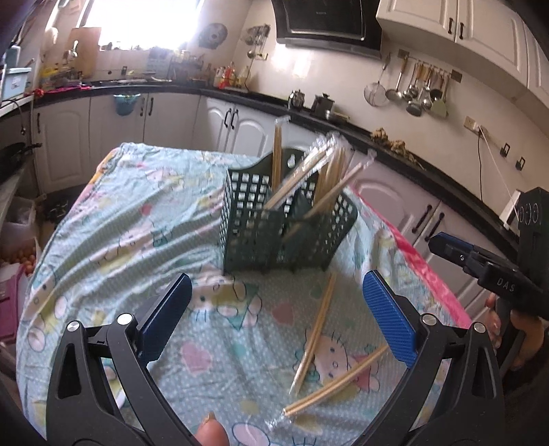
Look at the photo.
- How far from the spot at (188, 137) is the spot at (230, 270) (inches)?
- roughly 59.3 in
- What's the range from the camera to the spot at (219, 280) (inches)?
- Roughly 10.3 in from the viewpoint.
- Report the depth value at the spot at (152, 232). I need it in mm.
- The depth is 285 mm.
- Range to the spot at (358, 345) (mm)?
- That's 225 mm.
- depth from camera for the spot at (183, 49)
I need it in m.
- 1.329 m or so.
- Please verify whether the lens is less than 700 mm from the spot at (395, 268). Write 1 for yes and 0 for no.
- 1
